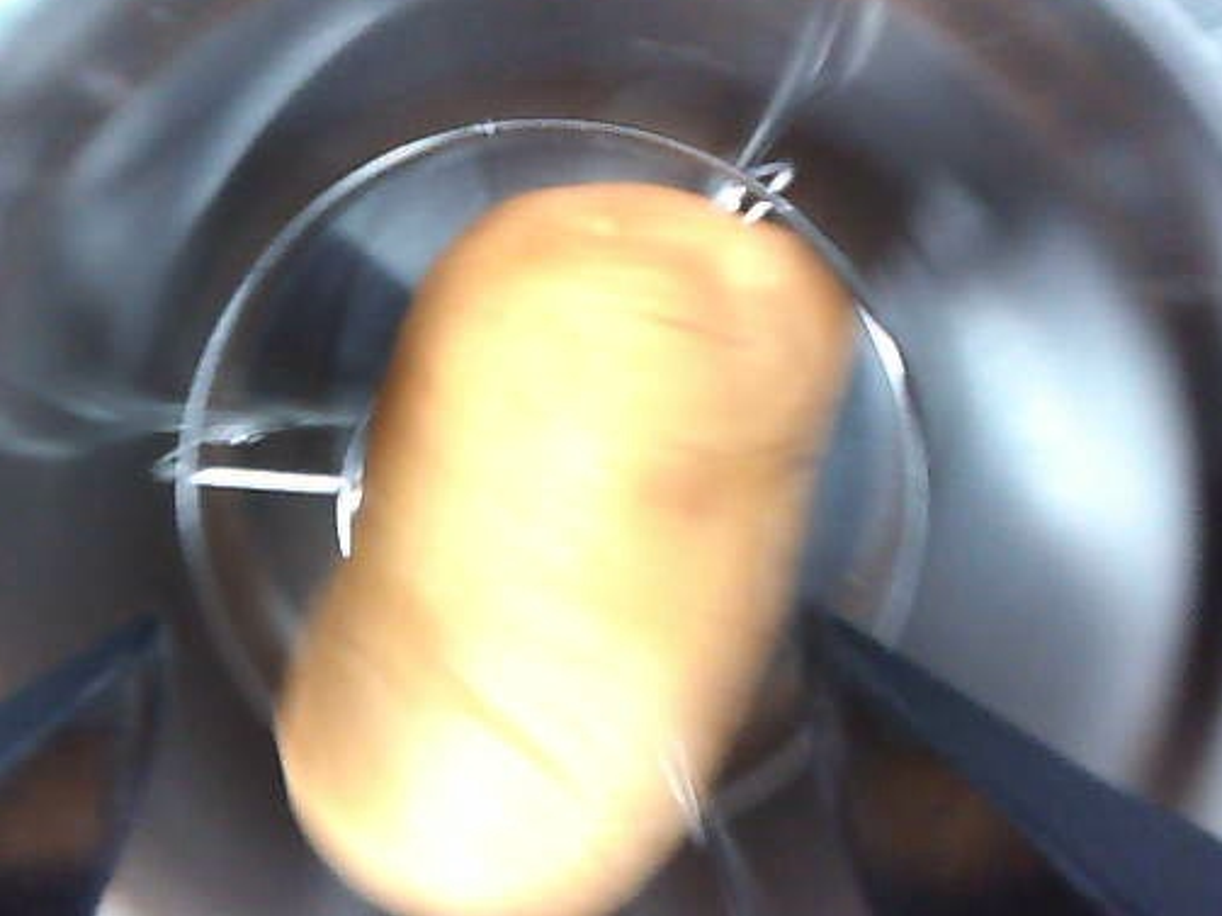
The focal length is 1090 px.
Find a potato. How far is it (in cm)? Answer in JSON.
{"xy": [574, 552], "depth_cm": 11.8}
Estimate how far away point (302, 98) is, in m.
0.128
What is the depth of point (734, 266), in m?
0.119
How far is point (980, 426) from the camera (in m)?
0.133
